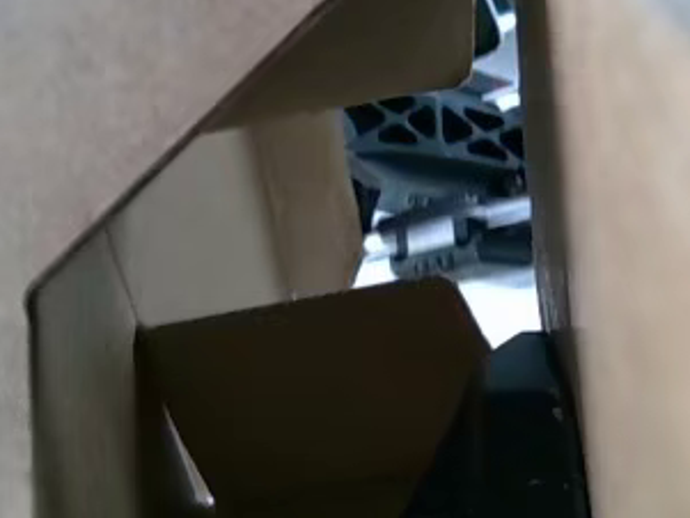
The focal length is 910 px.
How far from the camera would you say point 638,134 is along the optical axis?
0.200ft

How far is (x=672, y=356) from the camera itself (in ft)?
0.181

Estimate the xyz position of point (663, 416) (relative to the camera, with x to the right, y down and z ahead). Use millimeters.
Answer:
(21, 10, 56)

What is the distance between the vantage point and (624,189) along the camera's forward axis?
0.206 ft

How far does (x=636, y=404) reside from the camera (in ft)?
0.201

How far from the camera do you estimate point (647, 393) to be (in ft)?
0.194

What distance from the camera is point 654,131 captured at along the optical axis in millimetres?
59

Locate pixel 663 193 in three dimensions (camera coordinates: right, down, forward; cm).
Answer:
(2.1, -0.4, 5.8)

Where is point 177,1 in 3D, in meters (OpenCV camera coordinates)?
(-0.010, -0.016, 0.057)

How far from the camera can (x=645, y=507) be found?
0.192ft

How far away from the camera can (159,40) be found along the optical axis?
0.058m

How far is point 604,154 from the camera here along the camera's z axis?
0.217 feet
